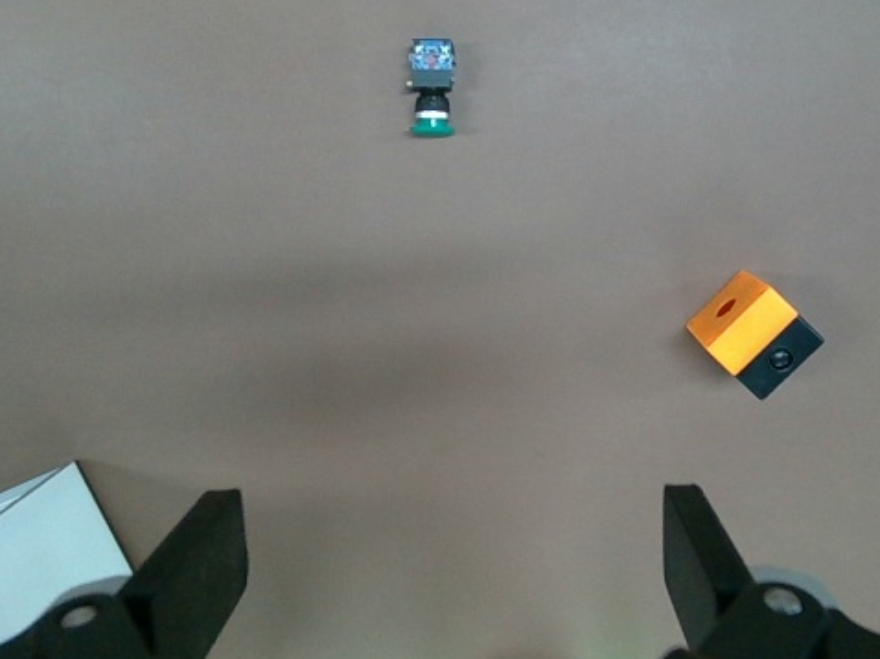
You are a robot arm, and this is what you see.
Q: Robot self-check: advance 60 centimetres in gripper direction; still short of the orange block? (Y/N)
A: N.
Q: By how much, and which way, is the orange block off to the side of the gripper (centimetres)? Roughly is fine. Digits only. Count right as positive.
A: 21
